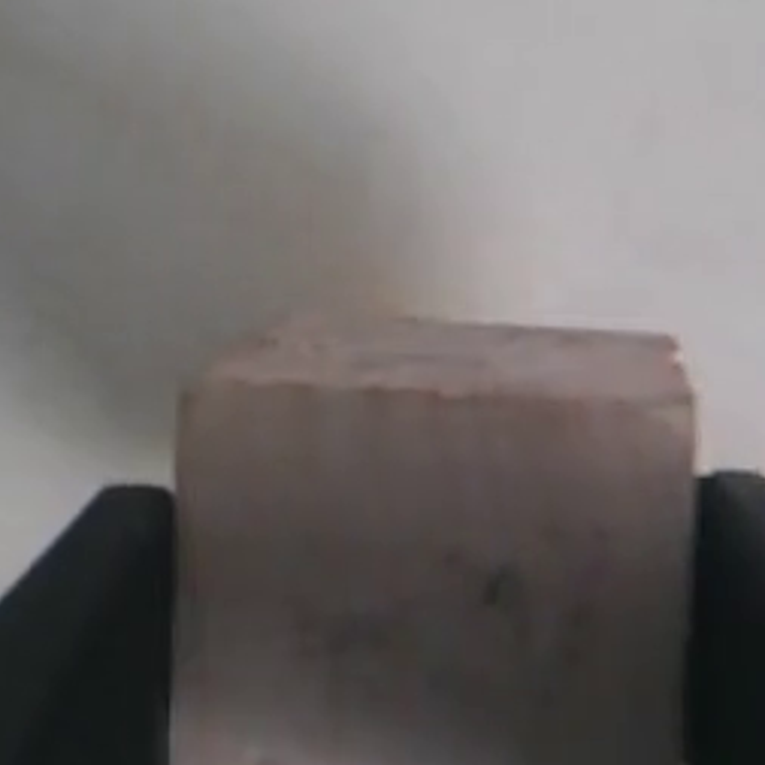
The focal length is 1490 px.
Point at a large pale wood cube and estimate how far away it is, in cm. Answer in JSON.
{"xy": [433, 521], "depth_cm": 10.9}
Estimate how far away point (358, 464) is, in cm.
11.0
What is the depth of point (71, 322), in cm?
17.7
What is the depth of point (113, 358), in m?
0.177
